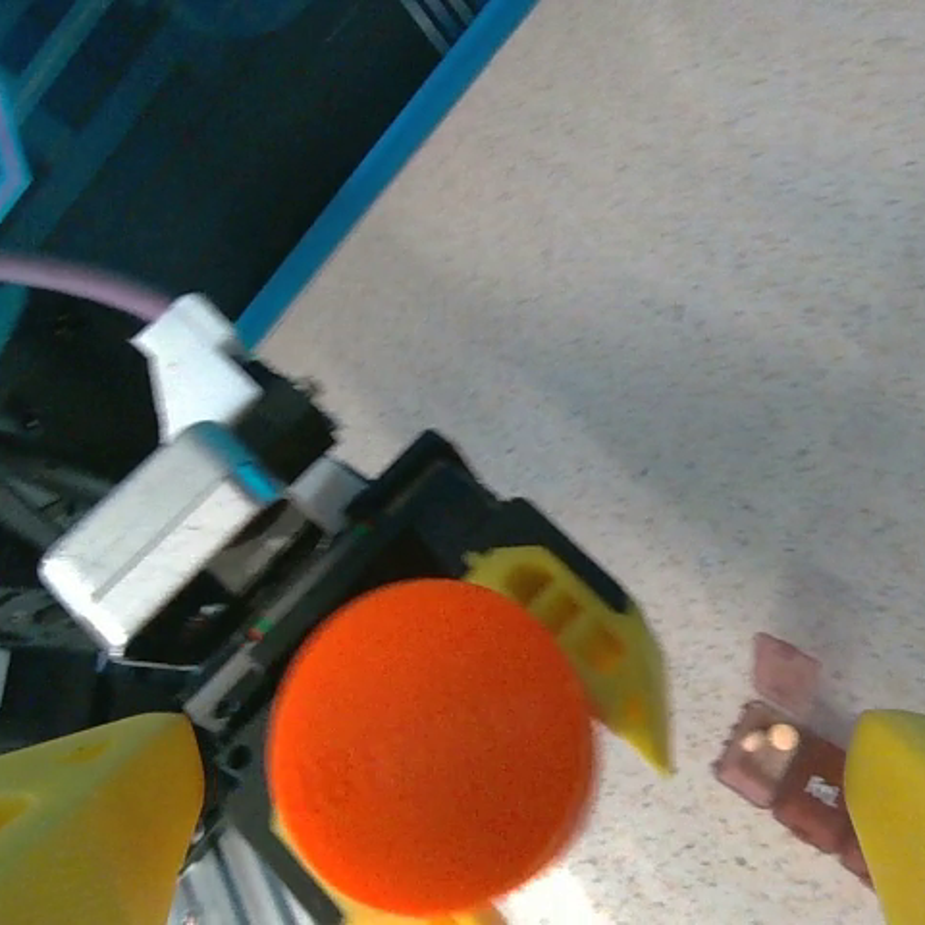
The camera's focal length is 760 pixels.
distance from fingertips to the dark red-brown containers at pixel 792,756? Round it. Write numbers in words. Twenty-six centimetres
